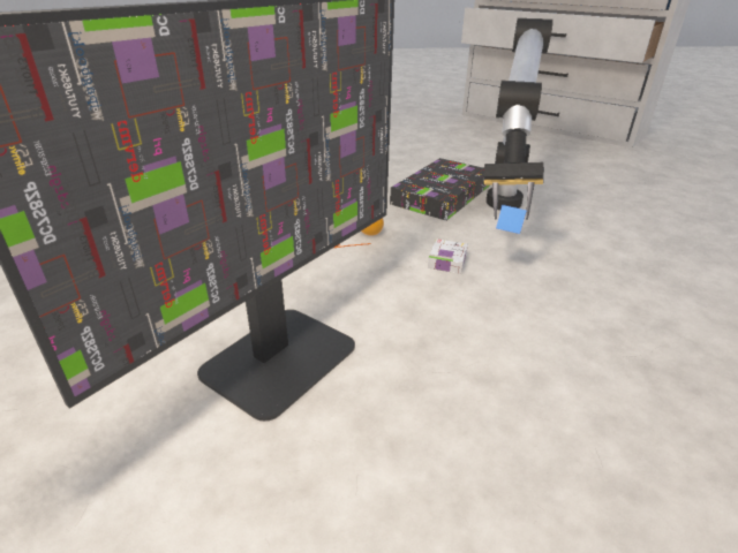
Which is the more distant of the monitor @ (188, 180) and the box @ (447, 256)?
Farther: the box
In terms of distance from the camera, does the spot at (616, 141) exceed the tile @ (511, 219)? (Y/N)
Y.
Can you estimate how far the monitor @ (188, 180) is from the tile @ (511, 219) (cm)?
It comes to 65.0 centimetres.
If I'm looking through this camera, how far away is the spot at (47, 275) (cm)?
About 45.3 centimetres from the camera.
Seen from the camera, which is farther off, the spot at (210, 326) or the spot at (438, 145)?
The farther one is the spot at (438, 145).
